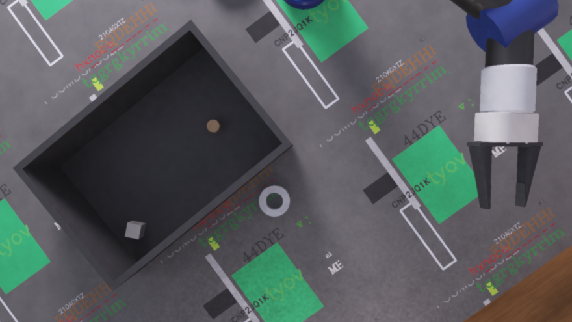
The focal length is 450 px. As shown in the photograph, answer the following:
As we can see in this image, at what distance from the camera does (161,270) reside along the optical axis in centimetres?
86.1

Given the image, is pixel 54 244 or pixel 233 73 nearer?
pixel 233 73

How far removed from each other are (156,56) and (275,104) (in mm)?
232

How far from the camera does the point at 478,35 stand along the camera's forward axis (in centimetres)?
63.9

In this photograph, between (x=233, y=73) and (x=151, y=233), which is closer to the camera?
(x=233, y=73)

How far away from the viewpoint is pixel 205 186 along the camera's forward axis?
853mm

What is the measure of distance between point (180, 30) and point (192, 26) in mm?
21

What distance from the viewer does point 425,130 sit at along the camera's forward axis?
0.843 m

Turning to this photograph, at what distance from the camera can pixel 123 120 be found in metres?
0.855

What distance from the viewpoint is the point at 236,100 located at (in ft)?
2.782

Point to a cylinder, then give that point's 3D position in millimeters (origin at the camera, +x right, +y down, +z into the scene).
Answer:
[214,126], at (-132, -63, 830)

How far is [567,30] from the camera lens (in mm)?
832

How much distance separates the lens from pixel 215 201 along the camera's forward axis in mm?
735

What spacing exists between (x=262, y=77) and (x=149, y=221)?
344 mm

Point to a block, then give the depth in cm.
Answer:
[135,229], 83.2 cm

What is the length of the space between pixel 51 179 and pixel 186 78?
29.9cm

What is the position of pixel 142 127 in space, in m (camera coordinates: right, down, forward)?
(-0.270, -0.063, 0.854)

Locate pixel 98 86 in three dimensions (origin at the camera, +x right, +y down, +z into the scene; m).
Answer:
(-0.355, -0.142, 0.858)

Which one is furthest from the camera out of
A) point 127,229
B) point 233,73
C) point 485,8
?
point 127,229
